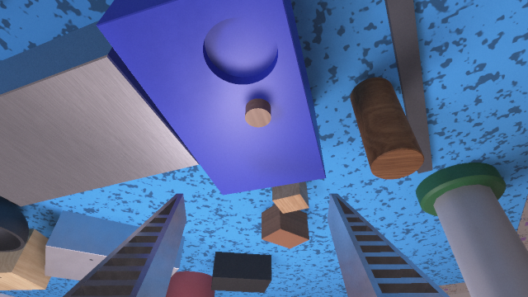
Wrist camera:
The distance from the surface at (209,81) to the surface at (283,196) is 20.0cm.
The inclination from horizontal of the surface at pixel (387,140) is 90°.
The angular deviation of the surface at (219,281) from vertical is 89°.
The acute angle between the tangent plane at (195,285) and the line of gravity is 0°.
